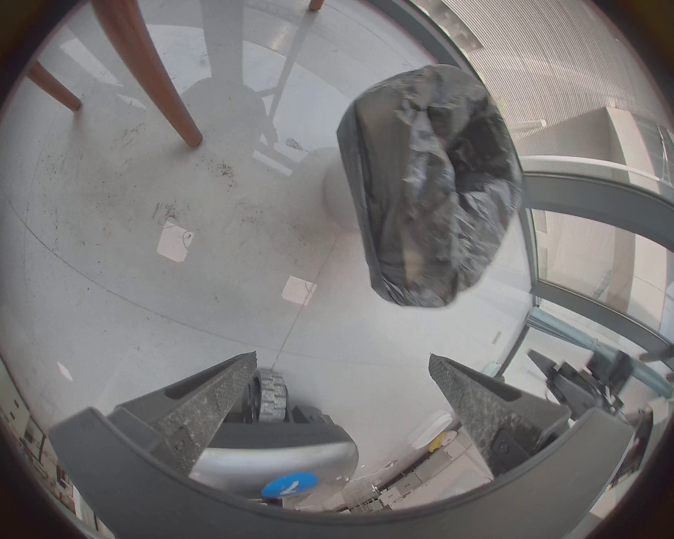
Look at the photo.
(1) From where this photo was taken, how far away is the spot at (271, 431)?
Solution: ~22.1 centimetres
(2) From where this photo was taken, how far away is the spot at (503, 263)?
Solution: ~74.8 centimetres
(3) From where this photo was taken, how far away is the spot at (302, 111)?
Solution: ~25.9 centimetres
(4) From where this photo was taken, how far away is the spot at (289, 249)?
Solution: ~33.3 centimetres
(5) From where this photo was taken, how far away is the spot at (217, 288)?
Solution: ~30.2 centimetres
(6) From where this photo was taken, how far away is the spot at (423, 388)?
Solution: ~77.5 centimetres
